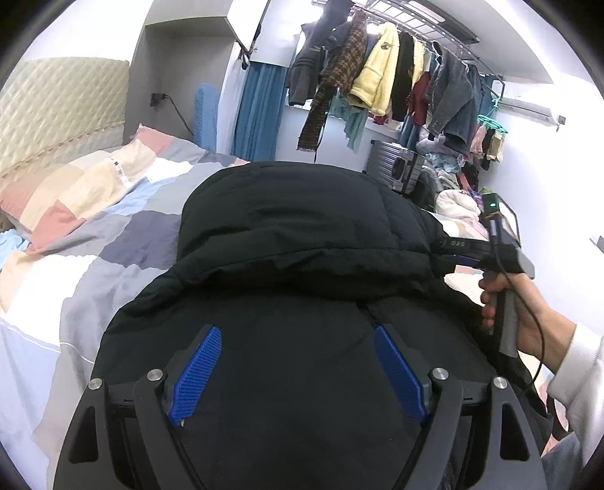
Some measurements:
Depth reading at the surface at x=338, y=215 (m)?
0.249 m

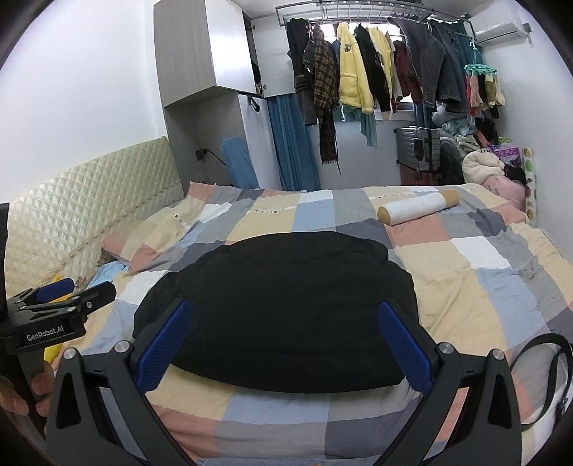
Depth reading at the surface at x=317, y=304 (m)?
0.301 m

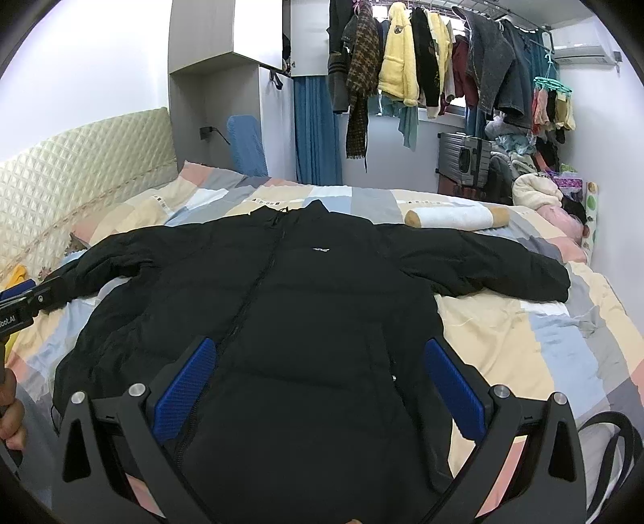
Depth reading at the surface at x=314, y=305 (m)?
0.355 m

